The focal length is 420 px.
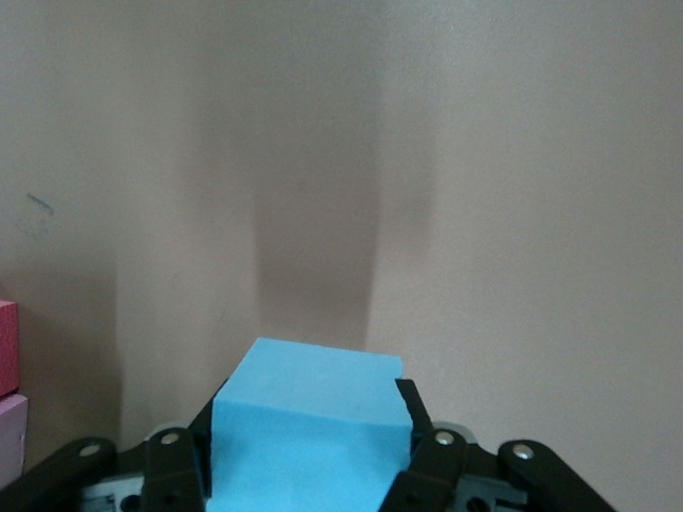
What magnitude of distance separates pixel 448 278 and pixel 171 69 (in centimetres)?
20.5

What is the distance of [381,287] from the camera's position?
0.815 feet

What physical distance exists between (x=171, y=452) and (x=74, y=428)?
23.0 centimetres

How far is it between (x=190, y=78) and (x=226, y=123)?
3.4 centimetres

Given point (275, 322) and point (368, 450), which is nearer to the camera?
point (368, 450)

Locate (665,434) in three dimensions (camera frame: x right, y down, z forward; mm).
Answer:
(191, 104, 245)

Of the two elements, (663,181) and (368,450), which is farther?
(663,181)

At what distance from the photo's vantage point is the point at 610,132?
0.227 m

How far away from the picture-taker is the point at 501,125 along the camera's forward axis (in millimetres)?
231

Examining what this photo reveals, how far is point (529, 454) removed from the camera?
0.338ft

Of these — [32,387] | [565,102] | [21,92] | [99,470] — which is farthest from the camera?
[32,387]

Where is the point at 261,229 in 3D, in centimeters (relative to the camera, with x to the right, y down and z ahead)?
(-5.0, -1.9, 25.0)

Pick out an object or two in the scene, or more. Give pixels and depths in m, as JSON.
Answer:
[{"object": "light blue block", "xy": [308, 427], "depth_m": 0.115}]

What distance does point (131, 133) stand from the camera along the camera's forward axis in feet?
0.816

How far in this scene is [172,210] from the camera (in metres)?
0.253

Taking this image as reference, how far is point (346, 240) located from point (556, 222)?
0.121 m

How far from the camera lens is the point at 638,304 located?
23.7 cm

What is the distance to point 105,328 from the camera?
0.267m
